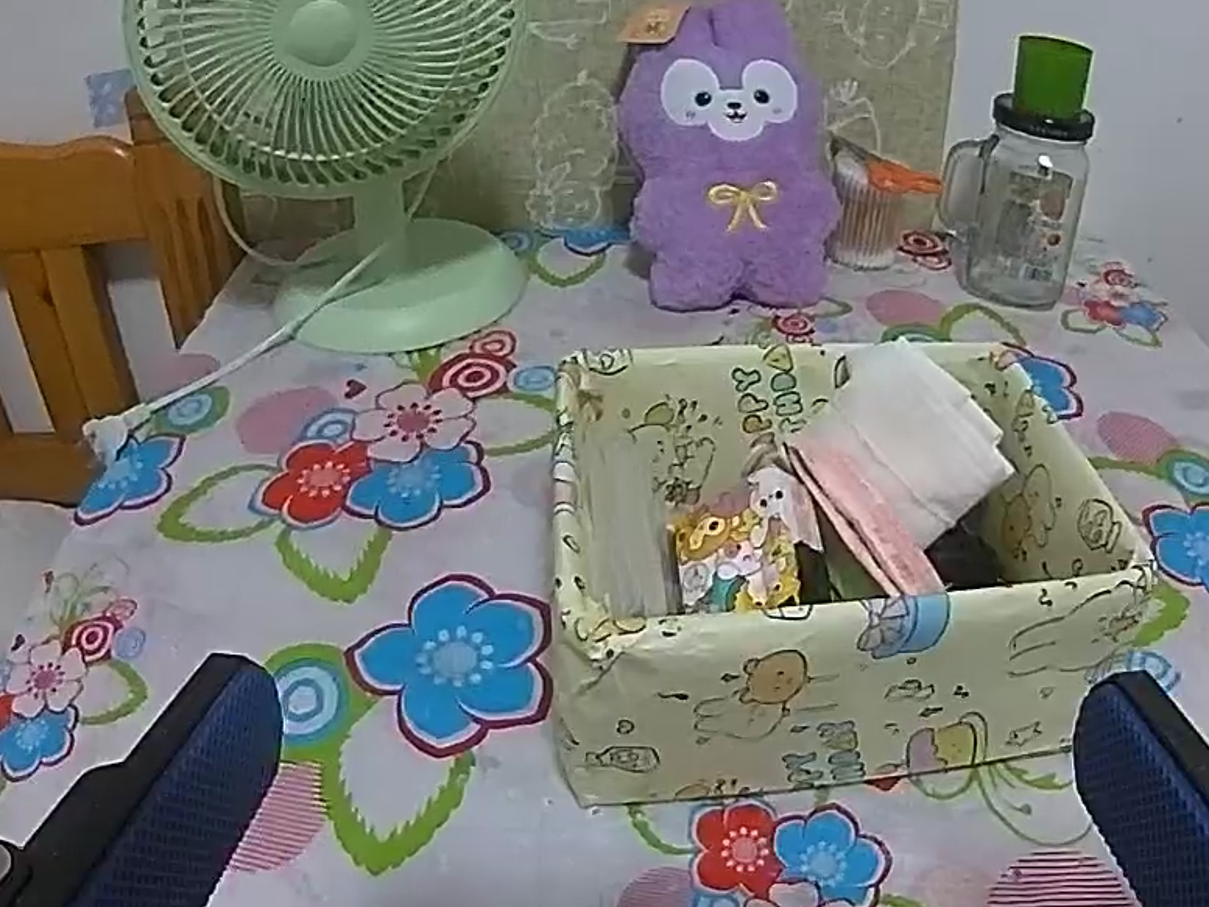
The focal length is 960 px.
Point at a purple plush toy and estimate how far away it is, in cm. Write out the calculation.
Position in the image: (733, 151)
Edges: (636, 165), (826, 143)
Apparent size = √((826 - 636)² + (165 - 143)²) = 191 px
Physical size ≈ 13.0 cm
Depth = focal length × physical size / apparent size = 960 × 13.0 / 191 = 65.3 cm
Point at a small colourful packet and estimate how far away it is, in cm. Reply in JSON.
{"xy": [740, 549], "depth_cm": 33.3}
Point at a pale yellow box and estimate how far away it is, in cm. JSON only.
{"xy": [818, 705], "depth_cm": 28.6}
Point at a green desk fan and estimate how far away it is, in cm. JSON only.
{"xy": [335, 81], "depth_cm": 44.8}
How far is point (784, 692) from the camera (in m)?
0.28
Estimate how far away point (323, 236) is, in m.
0.73
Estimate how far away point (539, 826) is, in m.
0.31
